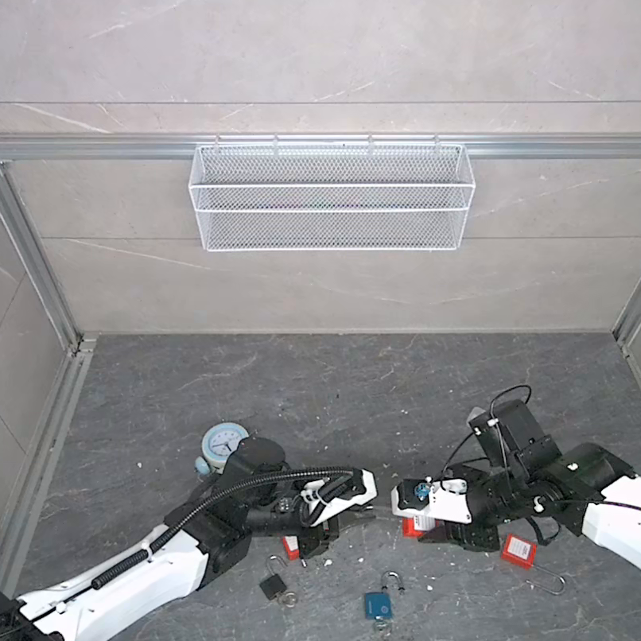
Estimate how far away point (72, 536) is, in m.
0.943
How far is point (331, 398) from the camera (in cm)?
113.2
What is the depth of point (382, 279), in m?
1.167
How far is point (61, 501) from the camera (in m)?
0.988
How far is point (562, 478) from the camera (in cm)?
56.0
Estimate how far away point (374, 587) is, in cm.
89.0
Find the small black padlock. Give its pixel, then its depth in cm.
(273, 585), 89.3 cm
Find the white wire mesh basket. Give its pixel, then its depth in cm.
(397, 196), 91.8 cm
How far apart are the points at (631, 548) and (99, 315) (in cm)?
107.7
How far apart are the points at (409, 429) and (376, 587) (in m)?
0.311
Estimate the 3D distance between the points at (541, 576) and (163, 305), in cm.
87.8
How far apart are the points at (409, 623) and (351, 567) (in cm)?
11.8
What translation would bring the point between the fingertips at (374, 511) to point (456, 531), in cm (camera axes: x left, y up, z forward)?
-9.4, -0.9, -7.1
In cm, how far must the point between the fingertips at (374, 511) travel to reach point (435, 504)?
12.9
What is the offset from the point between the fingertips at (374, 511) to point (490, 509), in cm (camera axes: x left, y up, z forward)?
-12.5, 2.6, -10.4
